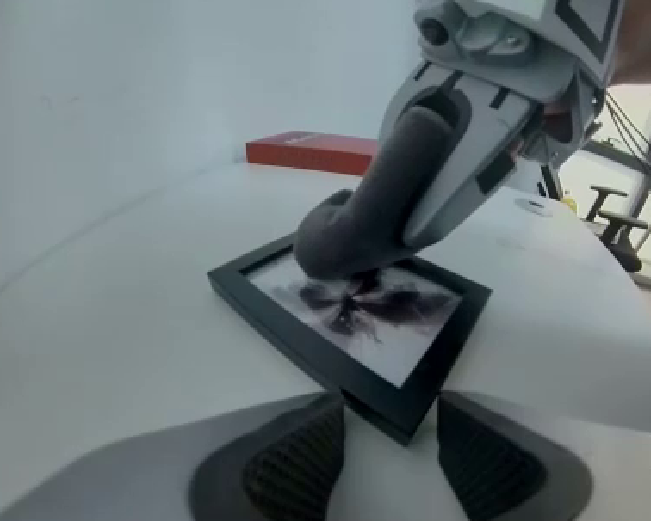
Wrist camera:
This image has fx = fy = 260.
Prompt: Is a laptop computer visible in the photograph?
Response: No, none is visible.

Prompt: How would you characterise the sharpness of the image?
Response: Somewhat soft and slightly blurry.

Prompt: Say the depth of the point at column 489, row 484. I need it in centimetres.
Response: about 5.0 cm

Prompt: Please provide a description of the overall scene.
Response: A dark picture frame holding an image of a dark, flower-like shape lies on a white surface, with a grey mechanical device reaching over it from above. Two dark, textured gripper fingers appear at the bottom edge, and a red box or book rests behind the frame. Part of a black chair is visible in the background on the right.

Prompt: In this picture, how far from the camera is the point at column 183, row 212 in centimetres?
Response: about 29.5 cm

